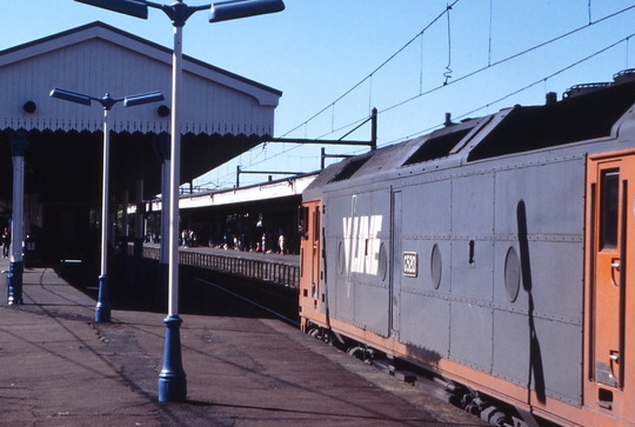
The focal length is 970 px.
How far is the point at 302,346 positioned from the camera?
53.7 ft

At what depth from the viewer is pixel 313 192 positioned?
17732 mm

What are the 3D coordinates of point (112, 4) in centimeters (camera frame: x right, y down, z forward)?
(-237, -243, 1152)

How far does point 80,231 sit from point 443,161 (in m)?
41.6

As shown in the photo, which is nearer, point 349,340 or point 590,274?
point 590,274

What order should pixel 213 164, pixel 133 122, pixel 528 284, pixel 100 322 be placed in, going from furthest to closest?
pixel 213 164, pixel 133 122, pixel 100 322, pixel 528 284

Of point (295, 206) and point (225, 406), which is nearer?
point (225, 406)

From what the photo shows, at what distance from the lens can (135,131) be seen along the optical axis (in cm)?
2425

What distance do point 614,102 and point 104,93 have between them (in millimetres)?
17585

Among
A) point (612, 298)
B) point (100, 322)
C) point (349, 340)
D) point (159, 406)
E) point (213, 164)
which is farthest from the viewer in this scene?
point (213, 164)

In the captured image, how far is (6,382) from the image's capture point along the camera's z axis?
11.8 m

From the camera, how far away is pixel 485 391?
30.7 ft

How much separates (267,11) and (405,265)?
3.44 meters

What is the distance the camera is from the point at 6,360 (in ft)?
45.3

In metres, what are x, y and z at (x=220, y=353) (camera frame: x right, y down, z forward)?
(-1.50, 2.16, 15.12)

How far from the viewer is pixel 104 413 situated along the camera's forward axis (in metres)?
9.89

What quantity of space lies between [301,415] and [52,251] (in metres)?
39.6

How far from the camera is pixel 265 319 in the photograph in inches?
855

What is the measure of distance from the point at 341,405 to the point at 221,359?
4.17m

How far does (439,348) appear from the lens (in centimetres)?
1063

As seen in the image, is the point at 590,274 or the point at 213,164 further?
the point at 213,164

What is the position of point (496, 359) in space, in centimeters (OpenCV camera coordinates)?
(168, 137, 902)

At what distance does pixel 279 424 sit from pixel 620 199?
13.6 ft
